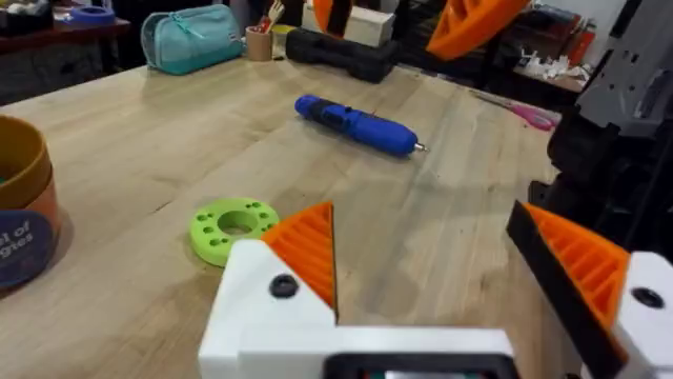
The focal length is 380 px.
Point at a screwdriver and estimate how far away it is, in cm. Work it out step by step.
Position in the image: (376, 132)
Edges: (357, 140), (366, 113)
Size in pixels = sqrt((366 - 357)^2 + (140 - 113)^2) = 28 px
True size ≈ 4.3 cm
Depth = focal length * true size / size in pixels = 380 * 4.3 / 28 = 58.4 cm
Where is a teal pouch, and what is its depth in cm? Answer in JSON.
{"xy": [190, 37], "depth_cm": 70.7}
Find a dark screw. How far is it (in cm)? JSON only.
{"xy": [644, 294], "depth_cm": 11.3}
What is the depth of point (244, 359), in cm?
9.4
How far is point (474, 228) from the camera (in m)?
0.473
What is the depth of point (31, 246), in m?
0.300
